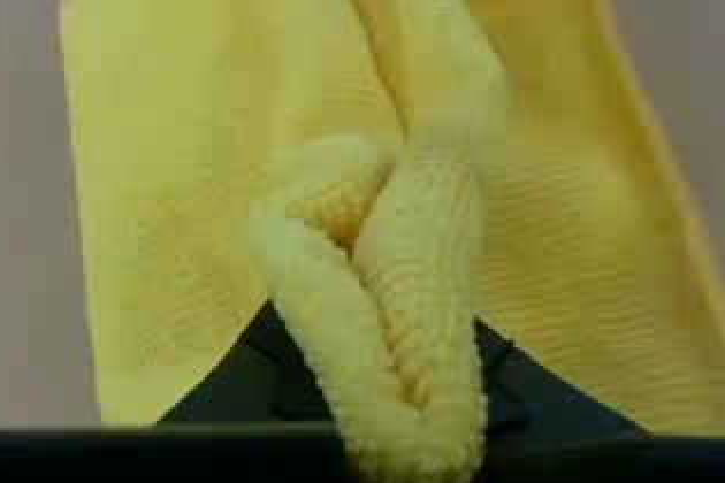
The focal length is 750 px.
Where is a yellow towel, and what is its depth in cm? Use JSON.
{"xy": [369, 146], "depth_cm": 11.1}
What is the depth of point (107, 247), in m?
0.164
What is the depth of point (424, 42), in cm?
13.2
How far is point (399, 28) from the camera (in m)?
0.136
